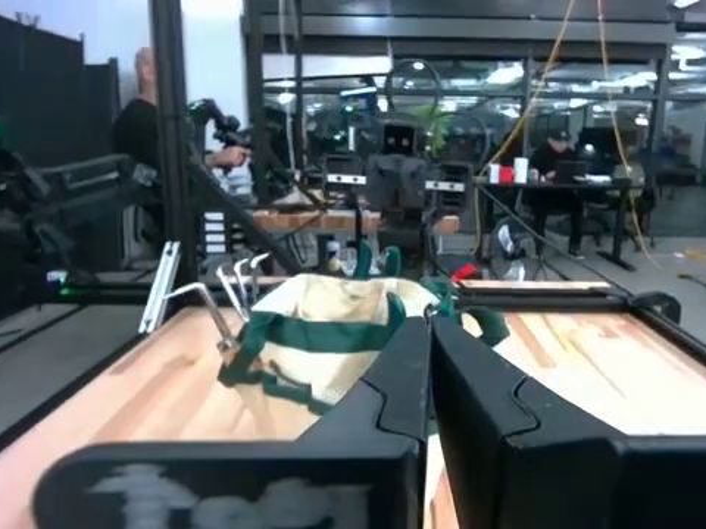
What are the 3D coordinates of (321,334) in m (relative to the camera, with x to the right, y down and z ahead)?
(-0.019, 0.043, 0.302)

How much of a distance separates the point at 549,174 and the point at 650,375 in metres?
3.900

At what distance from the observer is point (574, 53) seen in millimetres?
4151

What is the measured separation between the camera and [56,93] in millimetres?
3249

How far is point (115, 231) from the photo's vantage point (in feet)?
11.619

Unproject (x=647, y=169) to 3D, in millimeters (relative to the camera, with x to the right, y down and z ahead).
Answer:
(2843, -915, 4380)

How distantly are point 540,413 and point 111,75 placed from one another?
445.3cm

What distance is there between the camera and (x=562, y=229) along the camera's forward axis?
4.435 metres

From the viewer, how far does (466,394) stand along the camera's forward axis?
0.074 metres

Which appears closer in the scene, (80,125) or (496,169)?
(80,125)

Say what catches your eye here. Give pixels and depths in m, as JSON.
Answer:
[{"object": "bag", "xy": [322, 331], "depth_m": 0.302}]

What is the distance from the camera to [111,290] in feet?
2.680

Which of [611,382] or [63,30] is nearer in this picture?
[611,382]

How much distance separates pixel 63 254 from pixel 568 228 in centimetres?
439.5

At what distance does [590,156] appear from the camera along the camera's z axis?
13.874 ft

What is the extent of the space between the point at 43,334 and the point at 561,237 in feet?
13.489

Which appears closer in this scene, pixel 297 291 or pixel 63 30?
pixel 297 291

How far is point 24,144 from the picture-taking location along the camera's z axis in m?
3.031
